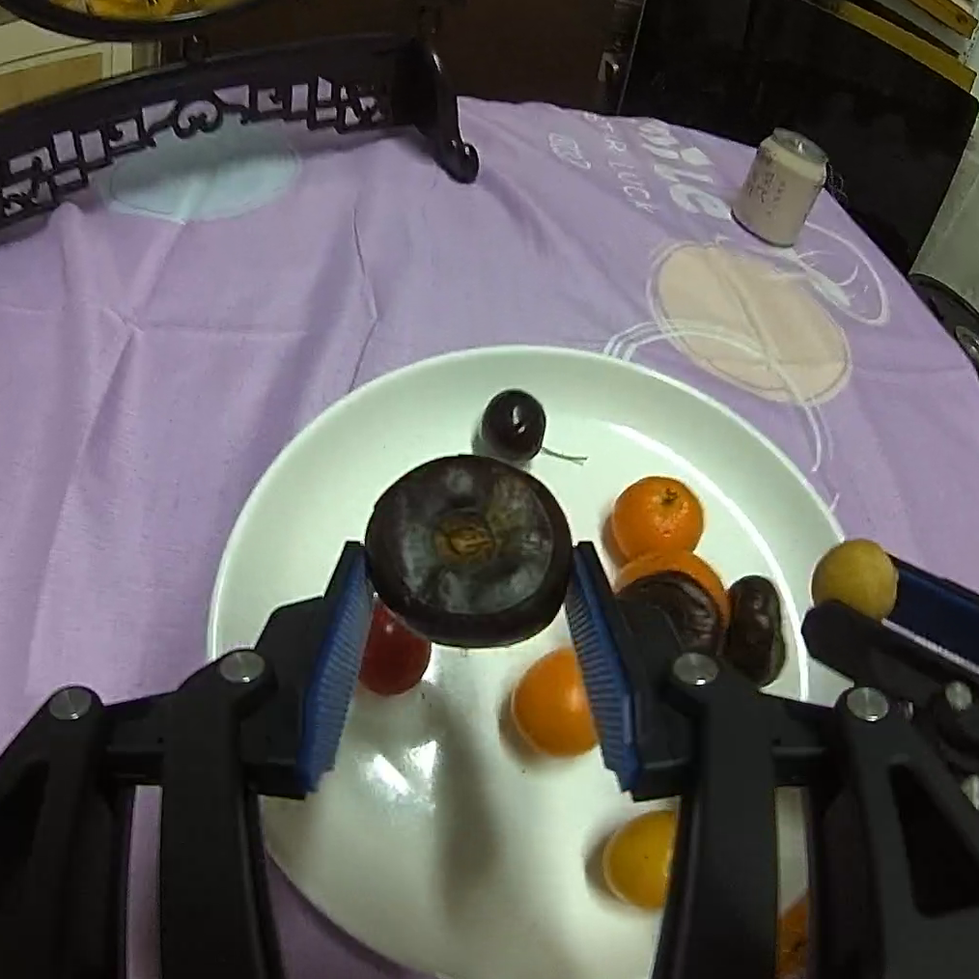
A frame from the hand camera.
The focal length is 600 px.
The real-world distance between the small jar seen at (777, 183) and the purple cloth seen at (32, 467) is approximately 539 millimeters.
The camera is separated from the purple cloth by 220 millimeters.
The picture puts the dark round fruit at a depth of 108 millimeters.
Taking depth into account, the white plate seen at (311, 505) and the dark round fruit seen at (467, 563) are 114 millimeters apart.
